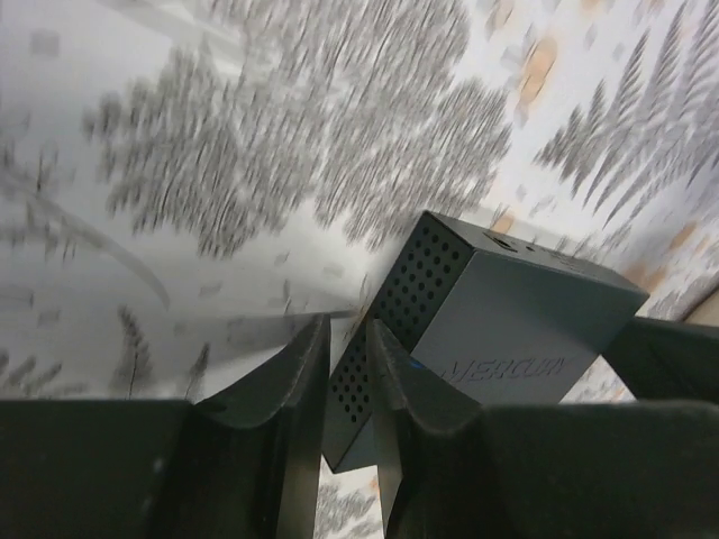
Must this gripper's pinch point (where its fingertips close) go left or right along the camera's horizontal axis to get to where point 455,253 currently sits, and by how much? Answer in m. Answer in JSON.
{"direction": "right", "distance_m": 0.033}

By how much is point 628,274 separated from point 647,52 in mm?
151

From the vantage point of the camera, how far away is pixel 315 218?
0.12 metres

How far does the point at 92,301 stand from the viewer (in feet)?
0.34

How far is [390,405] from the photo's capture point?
78 mm

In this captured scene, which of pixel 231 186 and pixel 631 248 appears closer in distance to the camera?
pixel 231 186

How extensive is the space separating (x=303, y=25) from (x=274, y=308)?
77 mm

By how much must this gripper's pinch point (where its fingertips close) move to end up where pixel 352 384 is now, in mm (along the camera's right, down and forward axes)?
(2, 22, 11)

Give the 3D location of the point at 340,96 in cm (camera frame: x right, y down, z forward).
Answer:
(-0.2, -4.3, 10.6)

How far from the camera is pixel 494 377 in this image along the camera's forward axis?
0.603ft

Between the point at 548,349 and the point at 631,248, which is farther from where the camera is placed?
the point at 631,248

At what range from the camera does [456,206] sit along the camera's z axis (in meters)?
0.15

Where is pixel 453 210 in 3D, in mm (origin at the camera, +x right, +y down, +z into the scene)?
(35, -22, 151)

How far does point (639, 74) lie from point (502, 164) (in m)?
0.07

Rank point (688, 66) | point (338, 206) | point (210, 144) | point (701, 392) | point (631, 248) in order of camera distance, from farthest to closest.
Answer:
1. point (631, 248)
2. point (701, 392)
3. point (688, 66)
4. point (338, 206)
5. point (210, 144)

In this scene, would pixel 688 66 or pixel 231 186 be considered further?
pixel 688 66

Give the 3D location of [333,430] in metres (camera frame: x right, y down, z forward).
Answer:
(-0.007, 0.060, 0.167)

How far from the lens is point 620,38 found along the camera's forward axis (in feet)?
0.47

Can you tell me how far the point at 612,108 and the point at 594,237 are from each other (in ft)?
0.24

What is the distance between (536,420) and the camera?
0.03 meters

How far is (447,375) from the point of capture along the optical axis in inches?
6.40

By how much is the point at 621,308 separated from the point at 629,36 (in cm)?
12.6

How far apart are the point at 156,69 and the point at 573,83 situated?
5.06 inches

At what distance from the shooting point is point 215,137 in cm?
9.7

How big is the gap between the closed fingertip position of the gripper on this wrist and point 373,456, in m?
0.06

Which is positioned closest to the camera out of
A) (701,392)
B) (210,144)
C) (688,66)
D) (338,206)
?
(210,144)

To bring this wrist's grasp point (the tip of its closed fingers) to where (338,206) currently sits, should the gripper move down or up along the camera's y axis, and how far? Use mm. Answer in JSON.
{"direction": "up", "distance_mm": 37}
